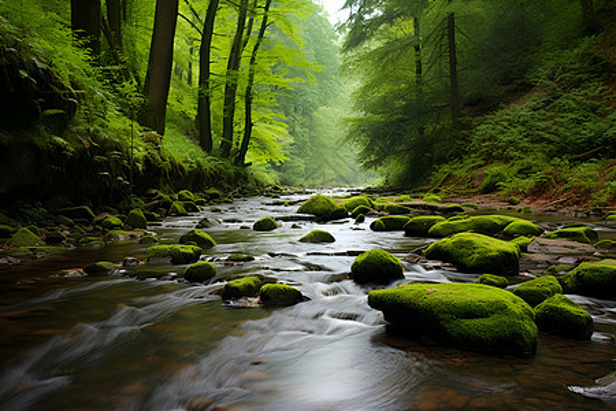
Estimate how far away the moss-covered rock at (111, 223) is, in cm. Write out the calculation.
Edge pixels: (101, 224), (123, 222)
Actual span ≈ 37.1 cm
Span in pixels = √((123 - 101)² + (224 - 222)²) = 22 px
Focal length ≈ 370 px
Depth = focal length · actual span / span in pixels = 370 · 37.1 / 22 = 624.0 cm
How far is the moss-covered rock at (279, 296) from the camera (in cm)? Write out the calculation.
Edge pixels: (258, 297), (304, 297)
Actual span ≈ 40.1 cm
Span in pixels = 304 - 258 = 46 px
Depth = focal length · actual span / span in pixels = 370 · 40.1 / 46 = 322.5 cm
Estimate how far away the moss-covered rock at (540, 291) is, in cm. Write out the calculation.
Edge pixels: (518, 296), (556, 278)
Actual span ≈ 31.3 cm
Span in pixels = √((556 - 518)² + (296 - 278)²) = 42 px
Depth = focal length · actual span / span in pixels = 370 · 31.3 / 42 = 275.7 cm
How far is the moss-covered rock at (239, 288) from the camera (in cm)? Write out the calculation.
Edge pixels: (221, 290), (261, 284)
Actual span ≈ 36.7 cm
Span in pixels = √((261 - 221)² + (290 - 284)²) = 40 px
Depth = focal length · actual span / span in pixels = 370 · 36.7 / 40 = 339.5 cm
